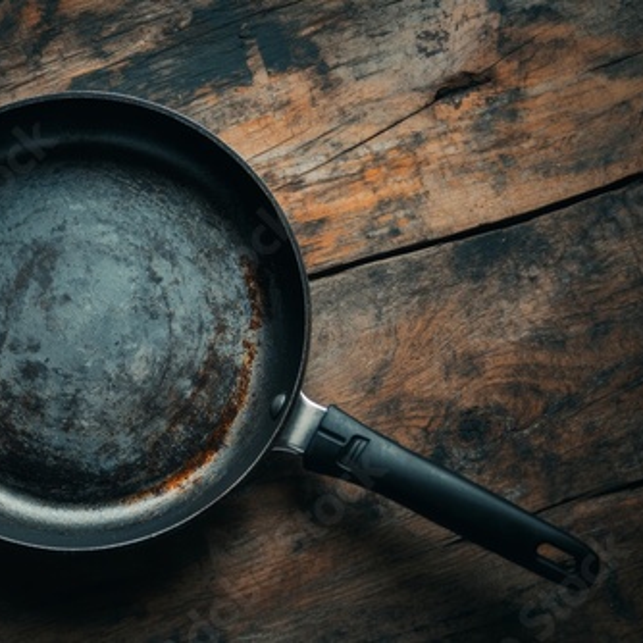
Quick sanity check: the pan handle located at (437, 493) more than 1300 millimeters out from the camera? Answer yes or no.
no
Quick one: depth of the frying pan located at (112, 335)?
Maybe 818 millimeters.
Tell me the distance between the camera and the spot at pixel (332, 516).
Looks like 814 millimeters.
